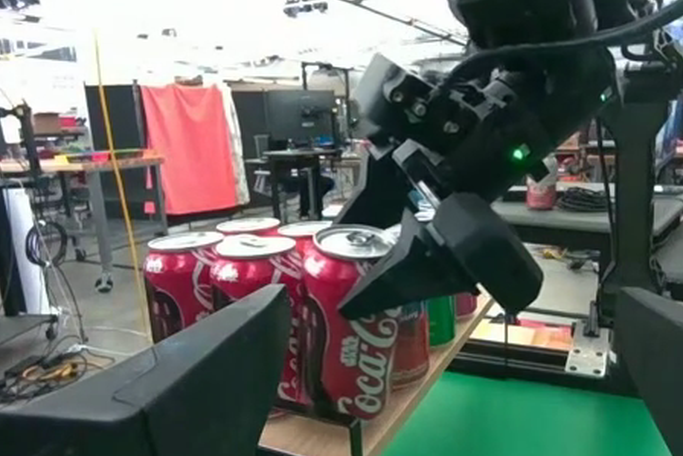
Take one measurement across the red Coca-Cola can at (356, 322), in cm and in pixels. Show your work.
Actual span: about 5.8 cm
Edge pixels: (304, 322), (398, 322)
Span in the image = 398 - 304 = 94 px
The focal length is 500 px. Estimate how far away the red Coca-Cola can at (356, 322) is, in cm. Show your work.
Depth = focal length * actual span / span in the image = 500 * 5.8 / 94 = 30.9 cm
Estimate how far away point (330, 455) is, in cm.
30.8
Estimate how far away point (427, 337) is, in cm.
39.4
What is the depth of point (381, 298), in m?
0.28
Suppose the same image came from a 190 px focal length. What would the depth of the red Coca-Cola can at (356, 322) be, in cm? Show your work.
Depth = focal length * actual span / span in the image = 190 * 5.8 / 94 = 11.7 cm
